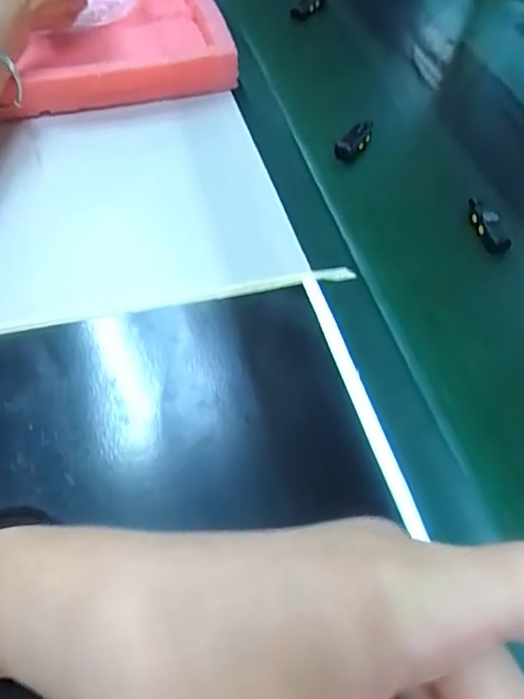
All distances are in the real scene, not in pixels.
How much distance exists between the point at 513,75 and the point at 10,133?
2.636 feet

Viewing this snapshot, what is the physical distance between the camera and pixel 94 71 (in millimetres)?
513

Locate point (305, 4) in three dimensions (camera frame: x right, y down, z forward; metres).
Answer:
(0.049, -0.404, 0.696)

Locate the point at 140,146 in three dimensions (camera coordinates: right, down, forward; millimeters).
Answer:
(-102, -168, 472)

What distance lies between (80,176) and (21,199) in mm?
50

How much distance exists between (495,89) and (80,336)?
2.906ft

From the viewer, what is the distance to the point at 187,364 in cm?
35.4

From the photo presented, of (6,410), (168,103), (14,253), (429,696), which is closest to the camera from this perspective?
(429,696)

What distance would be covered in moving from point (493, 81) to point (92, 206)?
0.780m

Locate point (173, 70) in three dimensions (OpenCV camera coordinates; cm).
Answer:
(-8.2, -25.2, 52.4)

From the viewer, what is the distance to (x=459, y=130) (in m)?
1.027

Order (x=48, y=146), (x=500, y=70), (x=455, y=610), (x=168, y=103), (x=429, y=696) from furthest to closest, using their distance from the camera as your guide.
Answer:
(x=500, y=70) → (x=168, y=103) → (x=48, y=146) → (x=429, y=696) → (x=455, y=610)

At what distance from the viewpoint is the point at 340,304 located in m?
0.518

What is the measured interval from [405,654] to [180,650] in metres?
0.040

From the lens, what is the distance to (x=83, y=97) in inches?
20.46

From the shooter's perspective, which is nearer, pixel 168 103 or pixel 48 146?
pixel 48 146

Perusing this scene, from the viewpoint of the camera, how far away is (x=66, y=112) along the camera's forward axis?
52.9 cm

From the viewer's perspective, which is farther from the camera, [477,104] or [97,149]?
[477,104]

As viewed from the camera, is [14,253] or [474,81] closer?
[14,253]

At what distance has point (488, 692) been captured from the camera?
11.2cm

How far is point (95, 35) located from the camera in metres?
0.574

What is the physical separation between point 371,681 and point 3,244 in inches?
16.72

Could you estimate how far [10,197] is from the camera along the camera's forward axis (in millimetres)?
445
